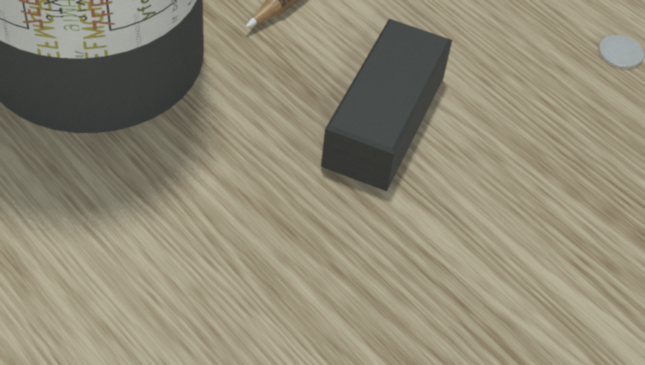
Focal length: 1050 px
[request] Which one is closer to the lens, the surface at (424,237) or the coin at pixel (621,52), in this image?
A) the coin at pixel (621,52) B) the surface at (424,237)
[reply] B) the surface at (424,237)
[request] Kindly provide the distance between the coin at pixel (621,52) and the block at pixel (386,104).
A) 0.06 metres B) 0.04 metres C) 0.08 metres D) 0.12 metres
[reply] D) 0.12 metres
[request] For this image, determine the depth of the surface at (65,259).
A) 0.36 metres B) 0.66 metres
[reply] A) 0.36 metres
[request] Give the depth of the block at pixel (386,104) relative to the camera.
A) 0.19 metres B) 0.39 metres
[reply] B) 0.39 metres
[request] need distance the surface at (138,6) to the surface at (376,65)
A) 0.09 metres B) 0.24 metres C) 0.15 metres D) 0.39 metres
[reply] A) 0.09 metres
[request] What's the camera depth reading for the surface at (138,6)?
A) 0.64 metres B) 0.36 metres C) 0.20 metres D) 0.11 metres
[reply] B) 0.36 metres
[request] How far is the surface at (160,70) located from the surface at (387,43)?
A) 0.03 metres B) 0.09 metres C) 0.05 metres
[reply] B) 0.09 metres
